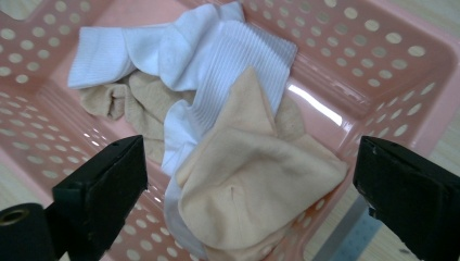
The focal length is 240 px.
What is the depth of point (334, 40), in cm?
17.7
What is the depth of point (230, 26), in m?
0.205
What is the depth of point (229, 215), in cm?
18.1
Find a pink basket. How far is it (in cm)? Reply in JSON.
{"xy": [374, 78], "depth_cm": 18.1}
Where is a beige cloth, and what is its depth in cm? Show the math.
Location: (253, 177)
Opposite edges: (205, 137), (289, 222)
Size in the image = √((289 - 205)² + (222 - 137)²) = 120 px
Real size ≈ 8.4 cm
Distance from the camera = focal length · real size / size in the image = 240 · 8.4 / 120 = 16.8 cm
